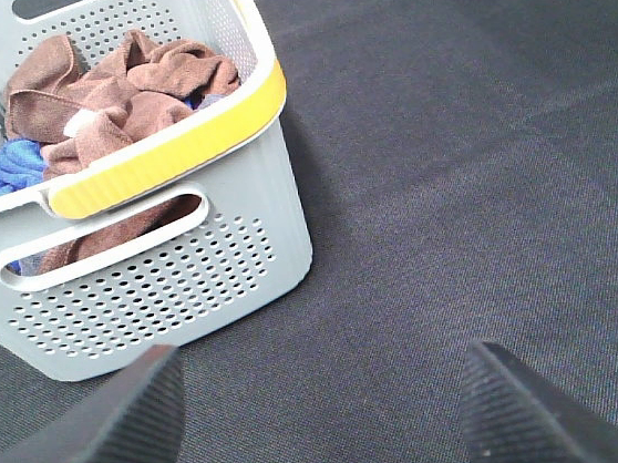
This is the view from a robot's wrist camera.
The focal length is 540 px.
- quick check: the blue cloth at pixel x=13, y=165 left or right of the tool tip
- left
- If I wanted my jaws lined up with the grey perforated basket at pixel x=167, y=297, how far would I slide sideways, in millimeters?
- left by 101 millimeters
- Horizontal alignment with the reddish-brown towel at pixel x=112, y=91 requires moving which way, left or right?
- left
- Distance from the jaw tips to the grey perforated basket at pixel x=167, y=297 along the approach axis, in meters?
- approximately 0.235 meters
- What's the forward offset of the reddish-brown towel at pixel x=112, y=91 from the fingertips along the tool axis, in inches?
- approximately 16.0 inches
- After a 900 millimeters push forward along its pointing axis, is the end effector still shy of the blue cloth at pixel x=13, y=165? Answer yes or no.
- no
